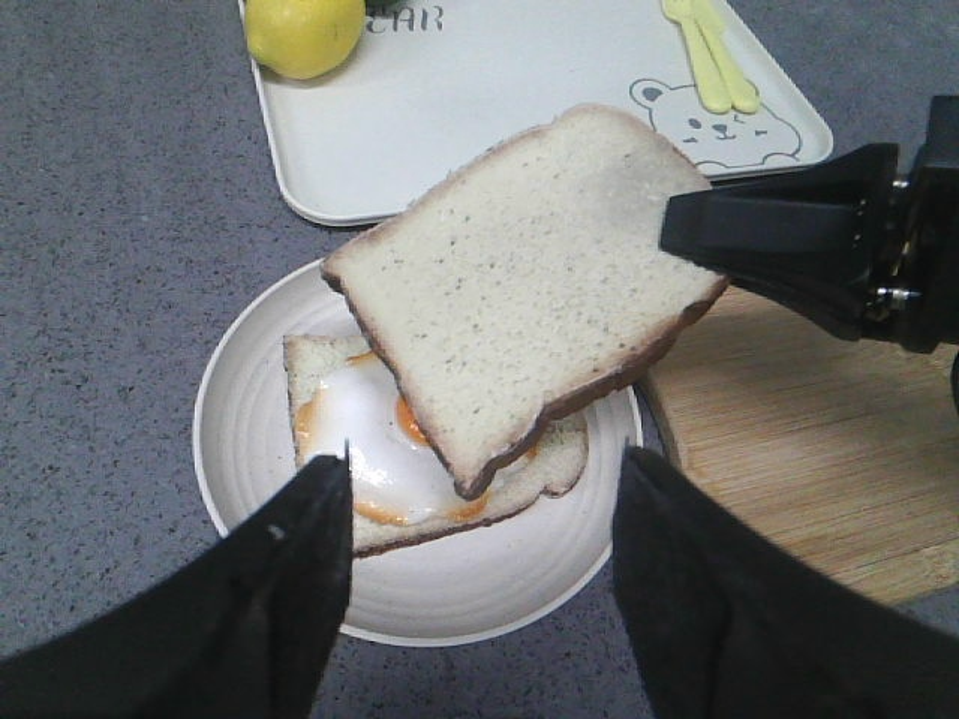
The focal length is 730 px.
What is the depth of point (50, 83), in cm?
44.9
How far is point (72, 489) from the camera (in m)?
0.314
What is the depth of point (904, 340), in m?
0.238
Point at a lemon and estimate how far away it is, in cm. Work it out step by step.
Position in the image: (301, 38)
Edge pixels: (247, 39), (358, 39)
Size in the image = 358 − 247 = 111 px
Real size ≈ 6.9 cm
Depth = focal length × real size / size in the image = 730 × 6.9 / 111 = 45.4 cm
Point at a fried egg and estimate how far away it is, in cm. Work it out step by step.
Position in the image: (357, 411)
Edge pixels: (320, 382), (436, 515)
Size in the image = √((436 − 320)² + (515 − 382)²) = 176 px
Real size ≈ 7.9 cm
Depth = focal length × real size / size in the image = 730 × 7.9 / 176 = 32.8 cm
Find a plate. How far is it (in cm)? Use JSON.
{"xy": [474, 584], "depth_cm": 31.2}
